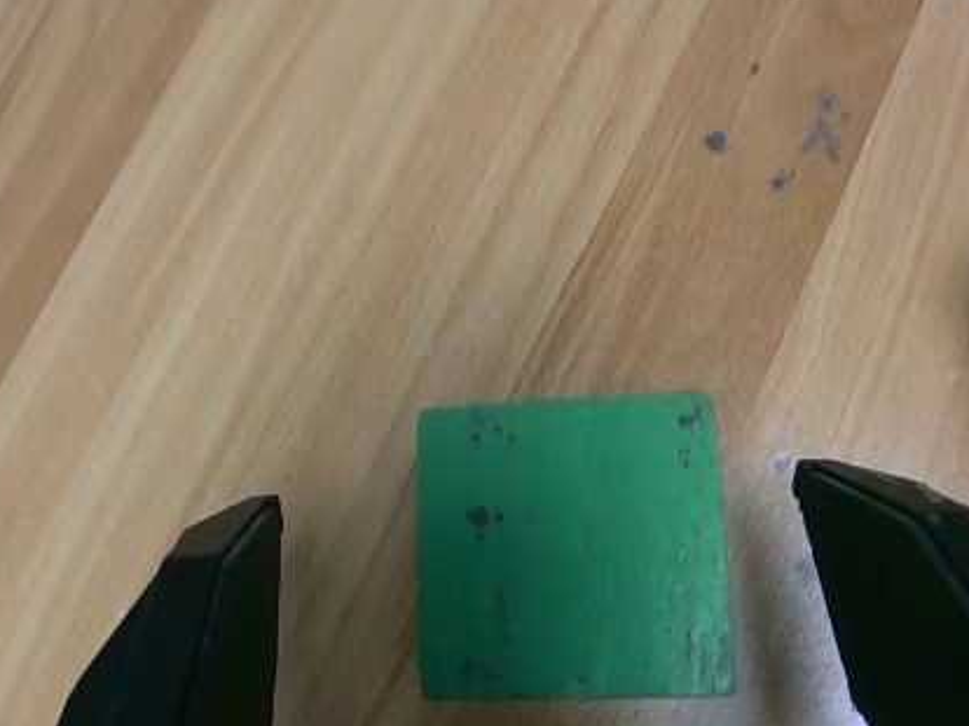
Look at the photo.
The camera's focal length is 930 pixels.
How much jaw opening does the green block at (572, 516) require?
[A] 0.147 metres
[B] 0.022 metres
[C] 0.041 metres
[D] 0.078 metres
C
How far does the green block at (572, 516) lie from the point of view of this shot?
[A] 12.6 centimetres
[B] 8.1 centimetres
A
